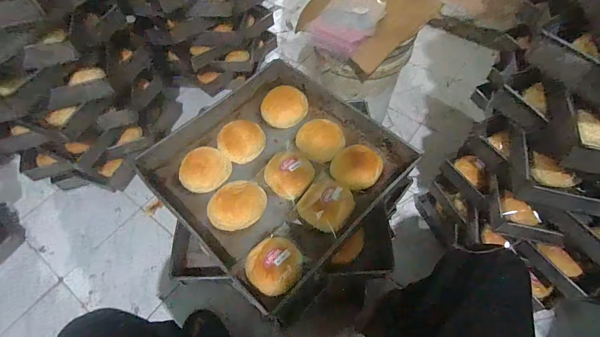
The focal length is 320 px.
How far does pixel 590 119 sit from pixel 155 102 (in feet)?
3.703

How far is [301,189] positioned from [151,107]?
28.75 inches

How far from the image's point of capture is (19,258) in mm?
973

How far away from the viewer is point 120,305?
90.0cm

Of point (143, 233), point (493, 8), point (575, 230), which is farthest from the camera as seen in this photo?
point (493, 8)

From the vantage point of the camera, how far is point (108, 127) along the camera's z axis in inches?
38.33

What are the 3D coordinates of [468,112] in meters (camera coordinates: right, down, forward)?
(0.671, -0.224, 1.286)

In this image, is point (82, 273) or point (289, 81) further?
point (82, 273)

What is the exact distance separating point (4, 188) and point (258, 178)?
36.93 inches

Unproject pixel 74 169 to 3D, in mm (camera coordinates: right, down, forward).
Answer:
(-669, 2, 959)

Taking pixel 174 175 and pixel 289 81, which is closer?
pixel 174 175

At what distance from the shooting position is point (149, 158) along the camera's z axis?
0.648 metres

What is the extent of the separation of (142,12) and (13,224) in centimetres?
79.5

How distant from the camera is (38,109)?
2.719 feet

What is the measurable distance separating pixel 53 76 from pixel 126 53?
214 millimetres

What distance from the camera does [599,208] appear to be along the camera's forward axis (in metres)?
0.579

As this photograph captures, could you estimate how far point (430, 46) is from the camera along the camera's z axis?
4.950 ft

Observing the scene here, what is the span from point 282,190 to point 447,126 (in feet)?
2.950

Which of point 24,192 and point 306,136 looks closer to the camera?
point 306,136

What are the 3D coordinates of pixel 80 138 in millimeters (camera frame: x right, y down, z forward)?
(-625, -85, 921)

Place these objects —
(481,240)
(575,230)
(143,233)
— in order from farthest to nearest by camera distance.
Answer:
1. (143,233)
2. (481,240)
3. (575,230)

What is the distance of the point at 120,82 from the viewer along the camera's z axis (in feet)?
3.115

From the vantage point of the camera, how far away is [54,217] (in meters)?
1.055
